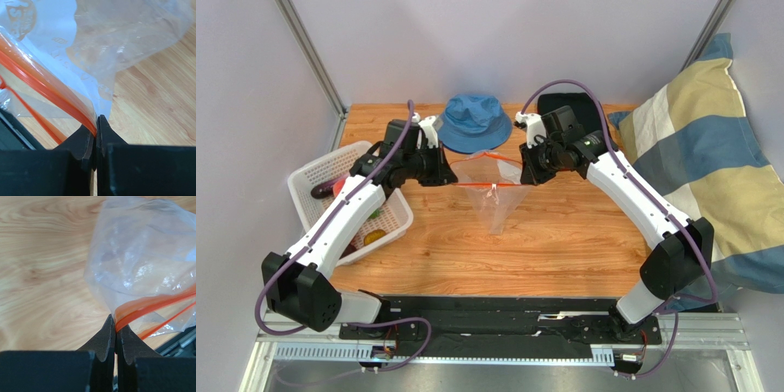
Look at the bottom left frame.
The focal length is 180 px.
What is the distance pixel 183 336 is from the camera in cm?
49.8

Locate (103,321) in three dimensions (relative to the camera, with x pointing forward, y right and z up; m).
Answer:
(0.381, 0.012, -0.059)

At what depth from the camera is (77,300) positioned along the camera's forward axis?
0.353 m

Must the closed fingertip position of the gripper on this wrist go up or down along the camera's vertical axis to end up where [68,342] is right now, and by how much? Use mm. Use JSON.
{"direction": "down", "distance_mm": 75}

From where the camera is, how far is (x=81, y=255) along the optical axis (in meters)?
0.346

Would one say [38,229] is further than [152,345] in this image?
No

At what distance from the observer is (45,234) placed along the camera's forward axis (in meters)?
0.317

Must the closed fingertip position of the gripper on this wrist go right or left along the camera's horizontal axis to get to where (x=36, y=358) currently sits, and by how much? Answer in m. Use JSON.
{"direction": "left", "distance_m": 0.027}

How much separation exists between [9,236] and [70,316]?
6.70 inches

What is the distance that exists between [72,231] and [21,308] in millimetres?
166

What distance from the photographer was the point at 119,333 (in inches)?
3.88

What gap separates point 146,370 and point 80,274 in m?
0.326

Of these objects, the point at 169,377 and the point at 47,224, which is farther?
the point at 47,224

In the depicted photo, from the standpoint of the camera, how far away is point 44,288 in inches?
12.87

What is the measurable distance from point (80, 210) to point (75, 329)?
230 millimetres

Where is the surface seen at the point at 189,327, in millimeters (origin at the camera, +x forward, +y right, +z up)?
(506, 278, -102)

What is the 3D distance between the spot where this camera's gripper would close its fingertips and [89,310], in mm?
220

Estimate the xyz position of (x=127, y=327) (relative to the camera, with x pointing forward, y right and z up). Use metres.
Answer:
(0.107, 0.018, -0.021)

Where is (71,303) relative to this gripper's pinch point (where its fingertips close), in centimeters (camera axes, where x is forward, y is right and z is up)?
(20.1, -6.6, 0.2)

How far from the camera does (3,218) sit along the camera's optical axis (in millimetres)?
291

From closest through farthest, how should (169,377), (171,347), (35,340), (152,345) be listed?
1. (169,377)
2. (35,340)
3. (152,345)
4. (171,347)

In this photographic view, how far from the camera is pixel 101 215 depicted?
1.158 feet

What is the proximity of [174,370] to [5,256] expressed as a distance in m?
0.321

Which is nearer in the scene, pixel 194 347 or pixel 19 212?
pixel 19 212

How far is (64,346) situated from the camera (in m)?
0.353

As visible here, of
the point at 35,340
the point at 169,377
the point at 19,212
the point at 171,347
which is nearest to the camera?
the point at 169,377

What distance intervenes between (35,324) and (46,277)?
87 millimetres
